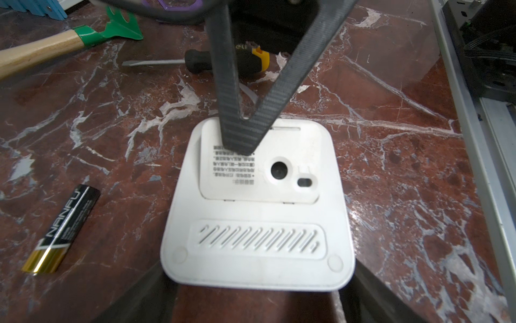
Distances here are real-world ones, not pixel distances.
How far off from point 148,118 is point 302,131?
150 millimetres

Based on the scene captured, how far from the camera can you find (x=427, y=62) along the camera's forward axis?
0.701ft

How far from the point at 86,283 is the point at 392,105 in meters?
0.27

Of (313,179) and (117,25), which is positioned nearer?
(313,179)

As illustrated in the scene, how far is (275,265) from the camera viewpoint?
0.07 m

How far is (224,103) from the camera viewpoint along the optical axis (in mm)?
80

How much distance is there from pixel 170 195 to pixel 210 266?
0.254 feet

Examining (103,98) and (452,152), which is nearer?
(452,152)

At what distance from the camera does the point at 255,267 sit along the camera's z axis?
71mm

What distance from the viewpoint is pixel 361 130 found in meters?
0.16

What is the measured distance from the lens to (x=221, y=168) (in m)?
0.08

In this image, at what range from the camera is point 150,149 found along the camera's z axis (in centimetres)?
15.2

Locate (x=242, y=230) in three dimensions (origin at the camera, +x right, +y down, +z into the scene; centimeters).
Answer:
(-0.6, 2.8, 7.7)

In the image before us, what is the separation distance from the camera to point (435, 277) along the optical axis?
108 millimetres

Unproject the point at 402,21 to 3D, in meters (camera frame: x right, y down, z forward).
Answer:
(0.212, -0.190, 0.264)

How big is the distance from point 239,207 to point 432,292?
0.404 ft

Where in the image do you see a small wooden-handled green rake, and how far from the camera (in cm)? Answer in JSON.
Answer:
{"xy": [56, 45], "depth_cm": 19.6}

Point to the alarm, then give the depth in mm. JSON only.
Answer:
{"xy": [257, 218], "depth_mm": 80}

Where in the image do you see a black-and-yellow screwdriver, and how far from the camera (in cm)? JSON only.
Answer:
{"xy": [248, 62], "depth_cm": 18.1}

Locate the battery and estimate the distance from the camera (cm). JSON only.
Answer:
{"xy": [63, 231], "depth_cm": 10.8}

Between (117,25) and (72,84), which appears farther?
(117,25)
